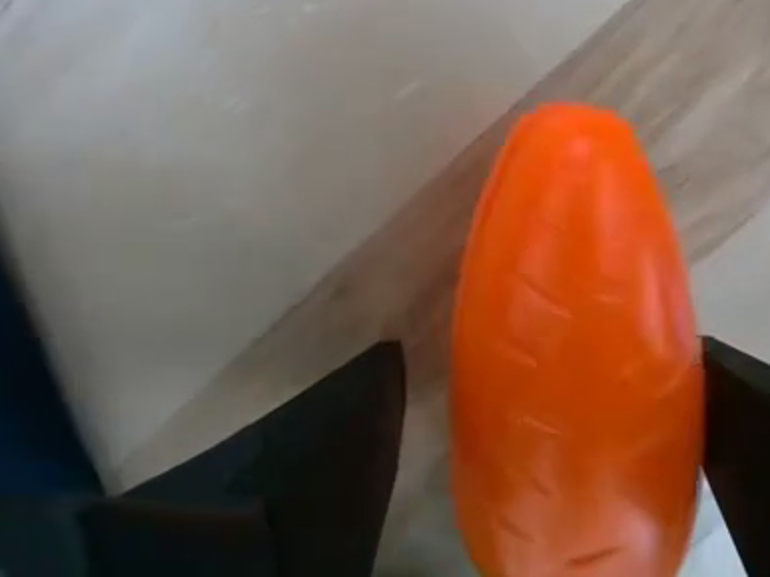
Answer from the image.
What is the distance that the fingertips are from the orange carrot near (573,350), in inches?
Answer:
My estimate: 1.2 in.
